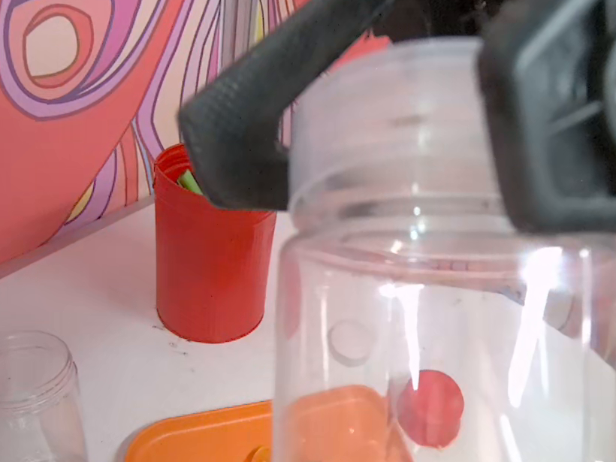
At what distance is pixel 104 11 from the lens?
0.63 meters

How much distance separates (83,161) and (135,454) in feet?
1.19

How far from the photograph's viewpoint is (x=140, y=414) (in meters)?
0.46

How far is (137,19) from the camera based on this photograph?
2.198 feet

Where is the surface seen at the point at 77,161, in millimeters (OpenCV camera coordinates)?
(-248, -67, 659)

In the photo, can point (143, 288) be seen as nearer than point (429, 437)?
No

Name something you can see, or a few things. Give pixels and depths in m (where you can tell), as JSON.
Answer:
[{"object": "red cup", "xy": [206, 261], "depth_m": 0.492}, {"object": "clear jar", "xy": [448, 355]}]

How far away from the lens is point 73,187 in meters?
0.67

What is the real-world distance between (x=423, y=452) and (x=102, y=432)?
0.43 metres

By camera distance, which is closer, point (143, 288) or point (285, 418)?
point (285, 418)

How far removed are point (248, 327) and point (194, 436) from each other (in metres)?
0.13

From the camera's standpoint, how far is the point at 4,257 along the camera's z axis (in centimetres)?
61.6

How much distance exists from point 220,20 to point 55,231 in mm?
345

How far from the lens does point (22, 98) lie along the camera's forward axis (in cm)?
58.6

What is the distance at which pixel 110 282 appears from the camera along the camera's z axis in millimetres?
591

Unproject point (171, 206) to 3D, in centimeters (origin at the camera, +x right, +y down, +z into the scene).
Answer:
(-10.9, -1.6, 47.6)

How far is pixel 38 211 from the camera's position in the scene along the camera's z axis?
635mm
